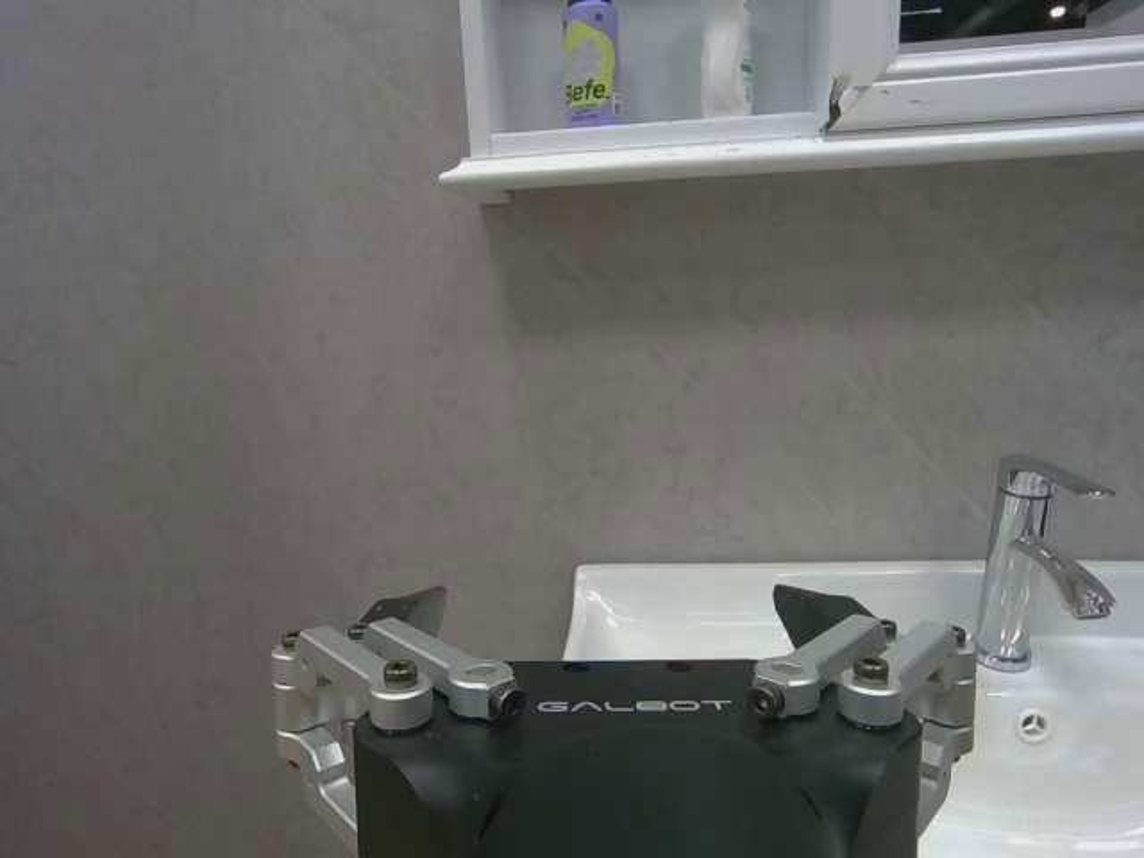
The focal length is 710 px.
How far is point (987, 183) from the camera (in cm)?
61.4
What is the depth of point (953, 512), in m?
0.68
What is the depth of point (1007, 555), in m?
0.60
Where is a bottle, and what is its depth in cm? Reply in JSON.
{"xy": [581, 27], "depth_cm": 54.2}
